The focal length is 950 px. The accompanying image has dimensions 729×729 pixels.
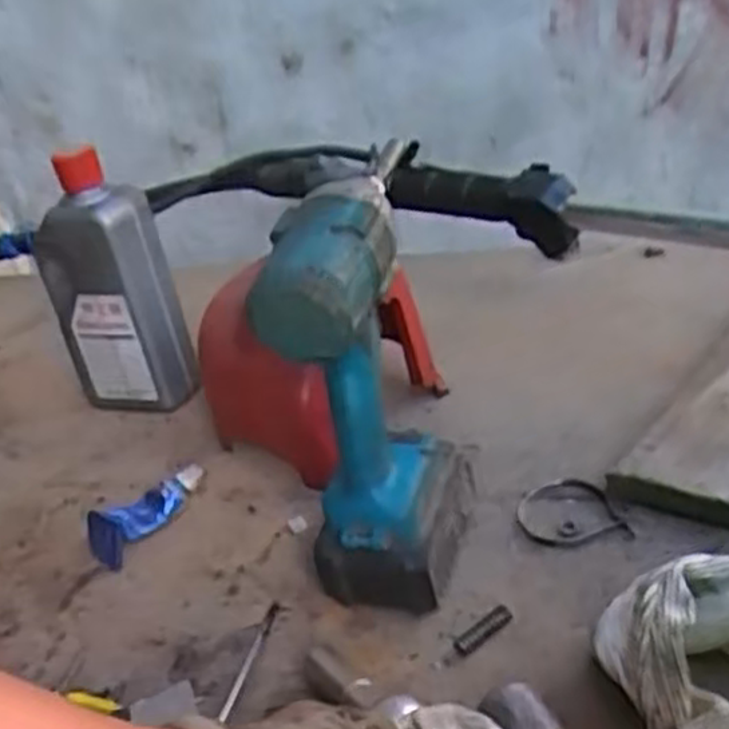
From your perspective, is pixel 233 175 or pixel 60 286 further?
pixel 233 175

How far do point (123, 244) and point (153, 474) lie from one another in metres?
0.18

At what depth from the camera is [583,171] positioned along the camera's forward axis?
1.25m

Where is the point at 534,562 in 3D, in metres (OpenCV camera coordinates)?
(0.108, 0.126, 0.595)

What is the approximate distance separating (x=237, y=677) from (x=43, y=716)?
0.25 metres

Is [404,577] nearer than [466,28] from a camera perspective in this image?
Yes

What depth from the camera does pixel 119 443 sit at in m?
0.80

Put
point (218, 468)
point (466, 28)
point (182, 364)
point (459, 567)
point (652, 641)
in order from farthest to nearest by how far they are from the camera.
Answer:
point (466, 28) > point (182, 364) > point (218, 468) > point (459, 567) > point (652, 641)

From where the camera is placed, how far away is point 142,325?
78.6 centimetres

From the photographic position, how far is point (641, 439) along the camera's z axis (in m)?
0.64

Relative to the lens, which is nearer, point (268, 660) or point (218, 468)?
point (268, 660)

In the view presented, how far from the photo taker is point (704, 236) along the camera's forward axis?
0.66 meters

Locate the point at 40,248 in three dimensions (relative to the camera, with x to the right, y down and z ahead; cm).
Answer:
(-26.5, -9.5, 78.0)

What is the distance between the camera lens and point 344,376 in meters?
0.50

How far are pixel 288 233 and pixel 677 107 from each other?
0.84 metres

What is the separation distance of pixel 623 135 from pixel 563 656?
2.775 feet

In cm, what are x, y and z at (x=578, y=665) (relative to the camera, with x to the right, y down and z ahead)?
(12.0, 16.9, 52.5)

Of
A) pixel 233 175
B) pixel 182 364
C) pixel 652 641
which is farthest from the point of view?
pixel 233 175

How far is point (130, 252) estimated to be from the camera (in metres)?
0.74

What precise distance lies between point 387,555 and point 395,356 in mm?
270

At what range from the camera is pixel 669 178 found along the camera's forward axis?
1210 millimetres

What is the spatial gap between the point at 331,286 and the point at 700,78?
86.3cm

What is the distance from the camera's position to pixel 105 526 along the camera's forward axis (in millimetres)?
643
